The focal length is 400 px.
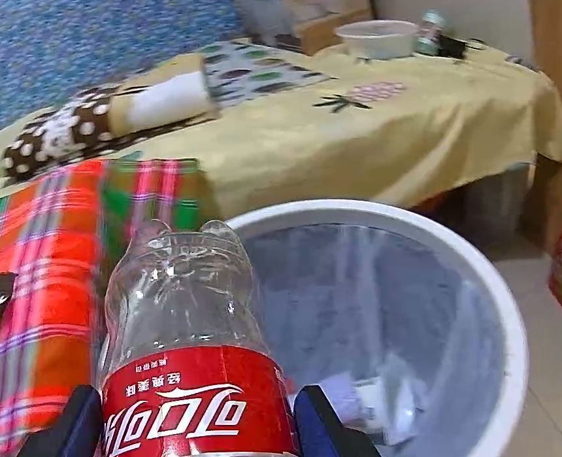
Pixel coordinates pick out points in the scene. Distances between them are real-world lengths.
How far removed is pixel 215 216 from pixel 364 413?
0.387 metres

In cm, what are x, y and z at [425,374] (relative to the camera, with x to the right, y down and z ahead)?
(12.3, 11.2, 30.1)

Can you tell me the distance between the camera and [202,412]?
0.284 feet

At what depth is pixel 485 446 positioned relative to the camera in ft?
0.450

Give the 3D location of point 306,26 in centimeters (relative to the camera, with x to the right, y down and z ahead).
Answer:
(10.2, -60.2, 109.9)

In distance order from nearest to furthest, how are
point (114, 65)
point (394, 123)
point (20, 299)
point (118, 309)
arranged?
point (118, 309)
point (20, 299)
point (394, 123)
point (114, 65)

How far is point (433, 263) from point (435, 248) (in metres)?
0.013

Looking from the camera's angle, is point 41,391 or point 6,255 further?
point 6,255

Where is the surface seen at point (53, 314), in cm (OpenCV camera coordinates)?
(-16.1, 5.8, 24.9)

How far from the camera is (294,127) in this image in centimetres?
65.1

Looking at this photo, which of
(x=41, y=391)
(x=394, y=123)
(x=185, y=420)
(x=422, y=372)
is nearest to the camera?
(x=185, y=420)

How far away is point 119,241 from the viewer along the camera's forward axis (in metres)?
0.419

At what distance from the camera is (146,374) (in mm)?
94

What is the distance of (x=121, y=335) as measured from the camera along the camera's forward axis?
11.1cm

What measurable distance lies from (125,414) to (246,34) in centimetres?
154.6

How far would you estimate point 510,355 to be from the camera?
17.1cm

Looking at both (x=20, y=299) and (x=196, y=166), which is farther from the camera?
(x=196, y=166)

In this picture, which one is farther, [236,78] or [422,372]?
[236,78]

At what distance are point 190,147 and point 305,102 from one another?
0.241 m

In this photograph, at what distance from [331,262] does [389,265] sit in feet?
0.151

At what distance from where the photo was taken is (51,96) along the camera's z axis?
1.257m

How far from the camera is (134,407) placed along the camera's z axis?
0.088m

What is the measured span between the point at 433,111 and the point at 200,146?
0.413 meters
